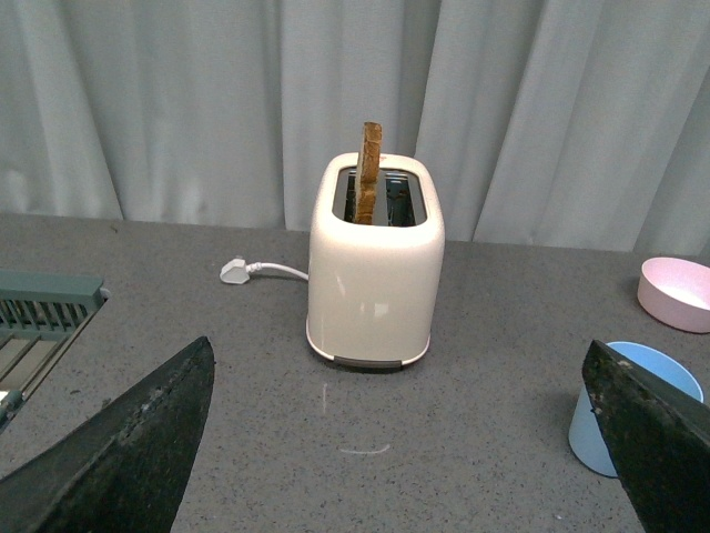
Prompt: From the camera's point of view, is point column 671, row 365 or the grey rack at pixel column 44, row 317 farther away?
Response: The grey rack at pixel column 44, row 317, I'd say.

Prompt: Work out how far point column 165, row 99 is from point column 671, row 365.
Response: Best guess: 0.694 m.

Prompt: distance between the grey rack at pixel column 44, row 317 and point column 91, row 21?
Response: That's roughly 0.399 m.

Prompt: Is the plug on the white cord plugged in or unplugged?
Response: Unplugged

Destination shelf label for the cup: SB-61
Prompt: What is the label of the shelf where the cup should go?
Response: SB-61

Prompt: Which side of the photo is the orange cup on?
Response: There is no orange cup; the cup on the right is light blue.

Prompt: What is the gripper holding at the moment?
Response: Nothing

